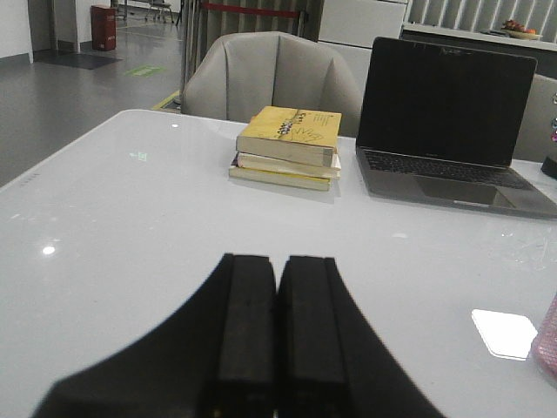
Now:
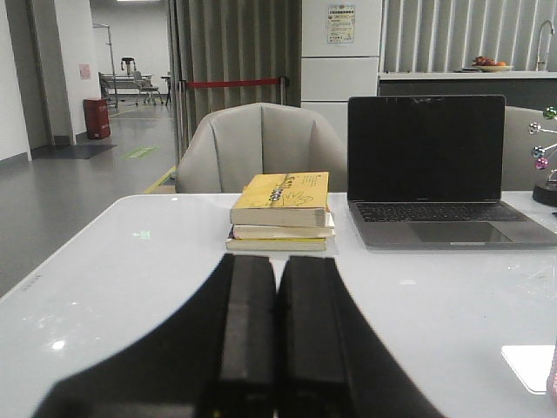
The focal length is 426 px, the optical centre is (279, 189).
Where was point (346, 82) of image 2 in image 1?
[368, 26]
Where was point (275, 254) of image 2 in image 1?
[277, 188]
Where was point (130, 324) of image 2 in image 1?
[126, 233]
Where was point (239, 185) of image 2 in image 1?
[246, 115]
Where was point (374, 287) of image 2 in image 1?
[372, 233]
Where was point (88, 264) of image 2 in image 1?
[87, 170]
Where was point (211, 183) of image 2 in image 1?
[218, 109]
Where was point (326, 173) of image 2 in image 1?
[339, 115]
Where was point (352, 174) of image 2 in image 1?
[364, 120]
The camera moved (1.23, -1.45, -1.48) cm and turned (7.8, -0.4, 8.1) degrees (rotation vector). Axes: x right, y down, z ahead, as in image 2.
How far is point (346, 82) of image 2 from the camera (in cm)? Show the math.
Same point in image 1: (368, 26)
Lens distortion: small
Corrected for the turn = (368, 26) rotated by (-7.8, 0.4, -8.1) degrees = (348, 79)
Disparity in y = 79 − 82 = -3 px, too small to triangulate
Depth ≈ 311.8 cm
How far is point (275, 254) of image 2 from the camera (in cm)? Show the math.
Same point in image 1: (277, 188)
Lens distortion: small
Corrected for the turn = (277, 188) rotated by (-7.8, 0.4, -8.1) degrees = (284, 246)
Disparity in x = 284 − 275 = 9 px, too small to triangulate
Depth ≈ 63.7 cm
